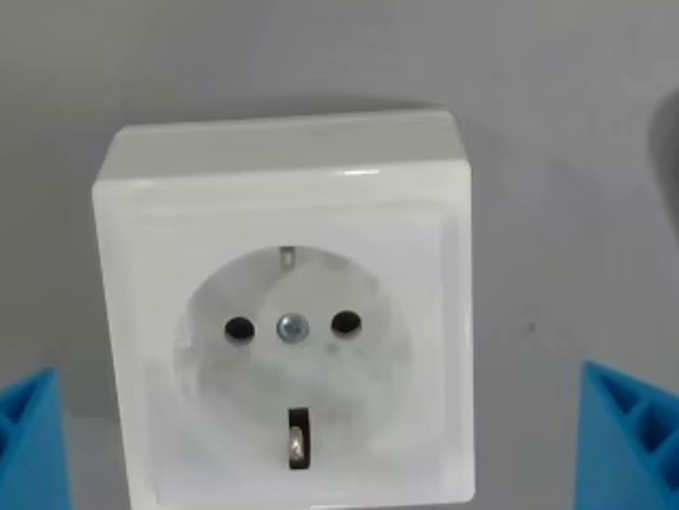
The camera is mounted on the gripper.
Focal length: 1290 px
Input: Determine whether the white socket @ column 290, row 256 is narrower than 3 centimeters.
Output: No.
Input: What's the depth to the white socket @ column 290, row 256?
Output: 21.8 centimeters.
